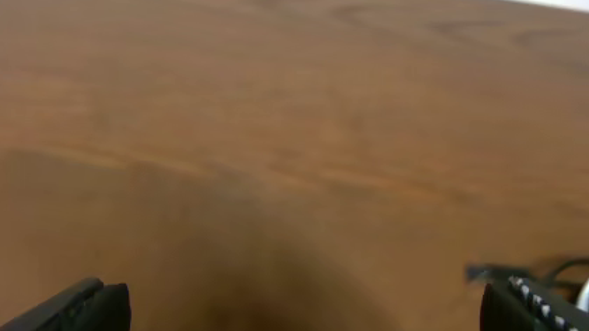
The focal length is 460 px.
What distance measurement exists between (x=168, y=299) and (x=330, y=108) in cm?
19.8

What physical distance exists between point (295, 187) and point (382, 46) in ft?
0.695

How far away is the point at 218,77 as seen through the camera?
382mm

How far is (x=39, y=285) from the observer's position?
24.4 cm

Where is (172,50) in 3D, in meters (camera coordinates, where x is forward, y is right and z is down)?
(0.398, -0.106, -0.101)

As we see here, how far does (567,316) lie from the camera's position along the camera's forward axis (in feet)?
0.249

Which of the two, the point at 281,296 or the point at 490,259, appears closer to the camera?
the point at 281,296

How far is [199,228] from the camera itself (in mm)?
280

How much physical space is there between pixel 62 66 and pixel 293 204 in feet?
0.731

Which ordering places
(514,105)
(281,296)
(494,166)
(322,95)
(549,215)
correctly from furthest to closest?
1. (514,105)
2. (322,95)
3. (494,166)
4. (549,215)
5. (281,296)

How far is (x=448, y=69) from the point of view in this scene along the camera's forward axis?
0.437 metres

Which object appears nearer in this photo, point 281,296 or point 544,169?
point 281,296

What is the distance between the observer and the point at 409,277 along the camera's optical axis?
0.903ft

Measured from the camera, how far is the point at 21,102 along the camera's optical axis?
33.2cm

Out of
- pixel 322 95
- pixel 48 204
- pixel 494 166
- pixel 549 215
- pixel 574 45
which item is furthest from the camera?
pixel 574 45

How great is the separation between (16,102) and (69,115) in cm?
4.1

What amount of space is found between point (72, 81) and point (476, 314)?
33.0 cm

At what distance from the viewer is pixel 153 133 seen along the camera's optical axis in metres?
0.328

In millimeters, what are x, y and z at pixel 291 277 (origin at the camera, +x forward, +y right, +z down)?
(265, -1, 64)

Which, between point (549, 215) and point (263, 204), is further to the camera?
point (549, 215)

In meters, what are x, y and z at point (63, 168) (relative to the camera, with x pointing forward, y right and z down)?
(0.298, -0.149, 0.002)

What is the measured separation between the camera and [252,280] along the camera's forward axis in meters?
0.262

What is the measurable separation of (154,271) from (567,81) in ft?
1.415
